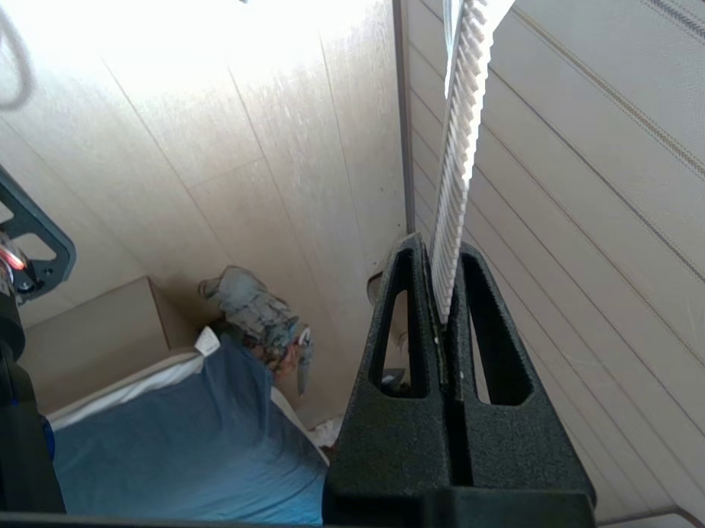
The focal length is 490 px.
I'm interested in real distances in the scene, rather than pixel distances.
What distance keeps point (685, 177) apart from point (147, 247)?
113.7 centimetres

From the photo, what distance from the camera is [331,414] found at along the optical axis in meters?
2.53

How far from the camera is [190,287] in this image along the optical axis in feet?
4.64

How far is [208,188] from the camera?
119.6 cm

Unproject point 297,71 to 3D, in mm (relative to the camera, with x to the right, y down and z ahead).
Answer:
(-114, -410, 1064)

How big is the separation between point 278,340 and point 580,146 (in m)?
1.28

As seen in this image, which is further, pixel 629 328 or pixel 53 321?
pixel 53 321

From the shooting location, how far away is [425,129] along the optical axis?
1160mm

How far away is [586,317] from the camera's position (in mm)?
862

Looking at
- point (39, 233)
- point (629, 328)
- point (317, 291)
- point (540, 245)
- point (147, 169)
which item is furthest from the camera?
point (317, 291)

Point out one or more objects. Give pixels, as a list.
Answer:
- white comb (457, 143)

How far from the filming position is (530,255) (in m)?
0.96

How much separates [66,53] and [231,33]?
0.28 m

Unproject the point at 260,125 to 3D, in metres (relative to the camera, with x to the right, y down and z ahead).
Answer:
(-0.201, -0.310, 1.126)

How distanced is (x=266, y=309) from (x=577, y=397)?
97.1 centimetres

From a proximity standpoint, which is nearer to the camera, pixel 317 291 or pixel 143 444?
pixel 143 444

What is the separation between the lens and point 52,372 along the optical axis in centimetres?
119.9

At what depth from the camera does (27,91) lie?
0.89m
